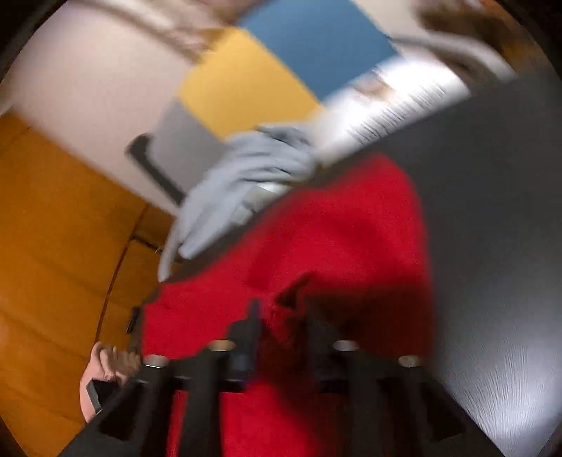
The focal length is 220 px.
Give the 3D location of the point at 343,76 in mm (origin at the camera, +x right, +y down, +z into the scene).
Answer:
(209, -562, 531)

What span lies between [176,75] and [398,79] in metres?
0.977

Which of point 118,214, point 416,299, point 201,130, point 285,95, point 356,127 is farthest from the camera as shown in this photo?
point 118,214

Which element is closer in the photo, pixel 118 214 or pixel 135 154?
pixel 135 154

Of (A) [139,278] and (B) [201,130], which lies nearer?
(B) [201,130]

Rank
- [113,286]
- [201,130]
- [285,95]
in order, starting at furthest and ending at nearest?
1. [113,286]
2. [201,130]
3. [285,95]

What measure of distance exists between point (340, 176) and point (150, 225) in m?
1.415

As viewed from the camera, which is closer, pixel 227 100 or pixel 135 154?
pixel 227 100

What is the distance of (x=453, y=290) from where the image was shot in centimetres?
11.2

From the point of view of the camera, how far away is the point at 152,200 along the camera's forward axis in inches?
53.90

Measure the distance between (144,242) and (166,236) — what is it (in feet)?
0.596

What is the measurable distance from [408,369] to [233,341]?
7.1 centimetres

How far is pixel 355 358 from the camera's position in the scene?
6.7 centimetres

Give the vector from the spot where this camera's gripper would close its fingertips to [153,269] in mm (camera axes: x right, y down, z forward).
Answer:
(-792, 110, 1038)

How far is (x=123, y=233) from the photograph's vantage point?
110.3 cm

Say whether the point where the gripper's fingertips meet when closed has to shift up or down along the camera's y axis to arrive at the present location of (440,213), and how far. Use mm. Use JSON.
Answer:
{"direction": "up", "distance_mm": 63}

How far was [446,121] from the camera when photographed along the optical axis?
16.8 centimetres

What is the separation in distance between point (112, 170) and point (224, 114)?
1090 millimetres

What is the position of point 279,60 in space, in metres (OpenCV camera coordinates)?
(-0.004, -0.621, 0.529)

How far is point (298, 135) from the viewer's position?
64.4 centimetres

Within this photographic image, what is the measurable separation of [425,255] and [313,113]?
2.261ft

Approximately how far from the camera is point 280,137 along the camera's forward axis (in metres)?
0.636

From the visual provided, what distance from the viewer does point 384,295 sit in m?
0.129

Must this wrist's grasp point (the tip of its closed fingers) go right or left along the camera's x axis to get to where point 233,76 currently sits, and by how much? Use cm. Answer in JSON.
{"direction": "left", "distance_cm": 17.4}

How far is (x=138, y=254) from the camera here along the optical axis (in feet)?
3.718

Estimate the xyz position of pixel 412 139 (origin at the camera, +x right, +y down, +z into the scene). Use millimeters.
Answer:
(156, -126, 200)

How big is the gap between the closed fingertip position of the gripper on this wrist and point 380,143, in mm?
239
